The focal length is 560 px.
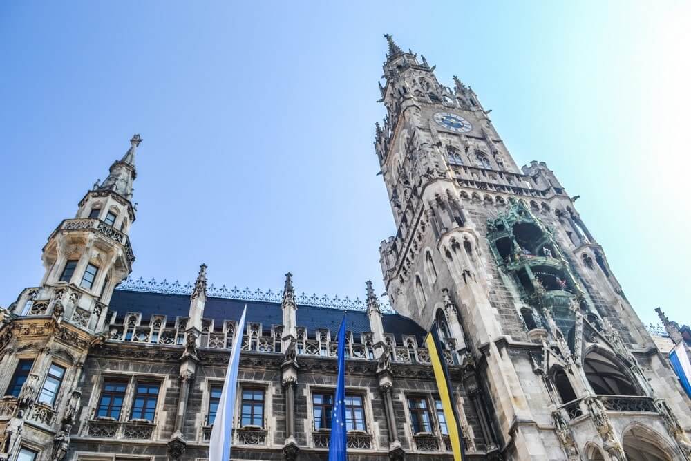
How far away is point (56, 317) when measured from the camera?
2075cm

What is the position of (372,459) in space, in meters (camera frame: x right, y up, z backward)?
(1.02, -8.57, -20.97)

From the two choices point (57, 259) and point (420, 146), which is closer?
point (57, 259)

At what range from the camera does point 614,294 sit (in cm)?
2858

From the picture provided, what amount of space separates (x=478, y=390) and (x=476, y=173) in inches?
643

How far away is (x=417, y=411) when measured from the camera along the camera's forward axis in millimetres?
23359

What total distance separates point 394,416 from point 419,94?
30.3 metres

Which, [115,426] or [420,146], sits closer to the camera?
[115,426]

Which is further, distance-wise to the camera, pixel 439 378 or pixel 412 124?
pixel 412 124

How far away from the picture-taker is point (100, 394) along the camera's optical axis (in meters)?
20.7

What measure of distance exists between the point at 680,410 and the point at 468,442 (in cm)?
908

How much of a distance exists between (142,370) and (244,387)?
4.00 m

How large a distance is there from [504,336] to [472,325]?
2131mm

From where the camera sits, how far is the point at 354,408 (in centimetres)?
2288

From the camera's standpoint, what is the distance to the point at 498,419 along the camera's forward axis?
2272cm

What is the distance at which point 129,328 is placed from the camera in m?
23.2

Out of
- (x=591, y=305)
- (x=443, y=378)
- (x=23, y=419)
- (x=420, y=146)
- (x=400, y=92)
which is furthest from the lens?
(x=400, y=92)

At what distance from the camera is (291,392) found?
22.1m

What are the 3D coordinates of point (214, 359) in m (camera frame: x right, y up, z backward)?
(-5.32, -5.25, -22.72)

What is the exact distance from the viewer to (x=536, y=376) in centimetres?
2331

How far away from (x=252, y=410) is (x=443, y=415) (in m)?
7.92

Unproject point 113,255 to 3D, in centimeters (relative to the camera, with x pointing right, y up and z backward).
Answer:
(-1039, -112, -2508)

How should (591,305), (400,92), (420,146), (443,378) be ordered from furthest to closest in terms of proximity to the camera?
1. (400,92)
2. (420,146)
3. (591,305)
4. (443,378)
